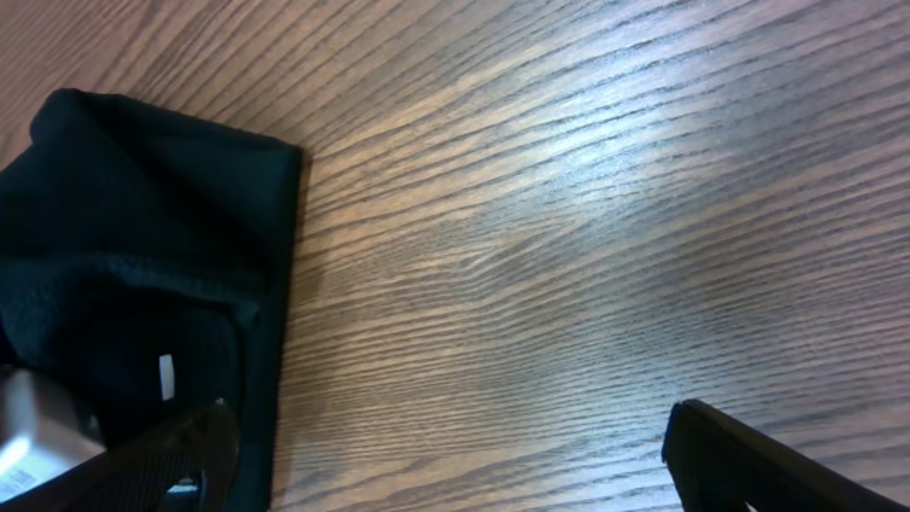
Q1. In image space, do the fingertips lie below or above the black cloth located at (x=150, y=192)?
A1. Below.

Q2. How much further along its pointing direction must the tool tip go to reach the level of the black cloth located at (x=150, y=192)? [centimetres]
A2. 13.1 centimetres.

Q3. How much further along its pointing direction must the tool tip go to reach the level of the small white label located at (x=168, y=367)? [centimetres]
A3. 12.1 centimetres.

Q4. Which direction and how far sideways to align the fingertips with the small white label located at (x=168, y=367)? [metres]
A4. 0.149 metres to the left.

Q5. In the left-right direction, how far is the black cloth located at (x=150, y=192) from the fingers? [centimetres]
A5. 14.0 centimetres to the left.

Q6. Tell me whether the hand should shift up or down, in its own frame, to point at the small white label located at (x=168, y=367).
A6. Down.

